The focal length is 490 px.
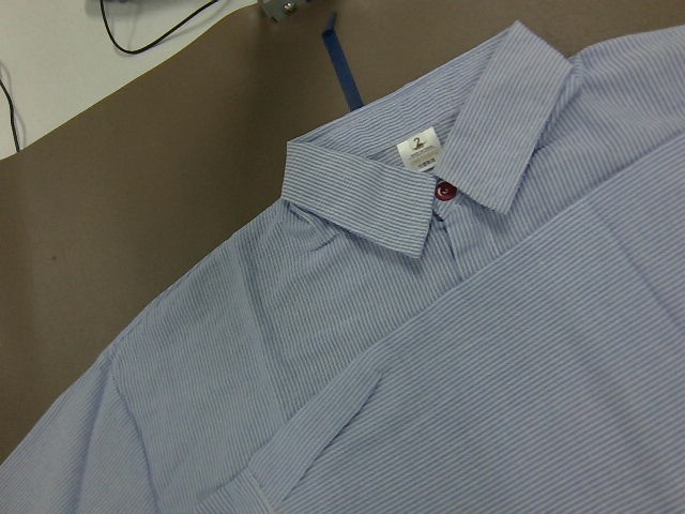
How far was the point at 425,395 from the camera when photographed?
286 mm

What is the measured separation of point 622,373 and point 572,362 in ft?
0.078

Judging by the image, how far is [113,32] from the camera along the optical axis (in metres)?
0.590

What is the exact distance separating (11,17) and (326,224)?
62.9 cm

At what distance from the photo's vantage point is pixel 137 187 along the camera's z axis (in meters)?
0.393

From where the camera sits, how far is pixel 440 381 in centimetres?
28.5

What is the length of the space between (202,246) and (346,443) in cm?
17.2

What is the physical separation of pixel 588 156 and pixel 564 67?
54 mm

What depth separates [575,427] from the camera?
25.6 centimetres

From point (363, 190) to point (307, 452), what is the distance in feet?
0.547

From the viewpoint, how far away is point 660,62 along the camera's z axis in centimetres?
28.1

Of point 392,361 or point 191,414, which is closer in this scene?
point 392,361

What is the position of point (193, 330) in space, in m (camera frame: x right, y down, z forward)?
(-0.107, 0.053, 0.351)

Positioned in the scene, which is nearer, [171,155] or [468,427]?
[468,427]

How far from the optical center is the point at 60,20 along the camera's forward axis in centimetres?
62.7

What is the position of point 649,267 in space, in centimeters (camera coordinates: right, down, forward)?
(16.1, 0.6, 26.0)

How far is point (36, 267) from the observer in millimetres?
412

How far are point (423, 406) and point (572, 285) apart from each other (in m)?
0.107

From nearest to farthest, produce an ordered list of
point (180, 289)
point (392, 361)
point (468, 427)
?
point (468, 427)
point (392, 361)
point (180, 289)

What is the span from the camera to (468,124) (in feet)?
0.987

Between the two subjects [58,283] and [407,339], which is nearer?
[407,339]

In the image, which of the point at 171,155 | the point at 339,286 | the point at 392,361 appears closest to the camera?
the point at 392,361

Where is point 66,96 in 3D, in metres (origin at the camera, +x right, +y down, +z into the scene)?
(-0.335, -0.192, 0.597)
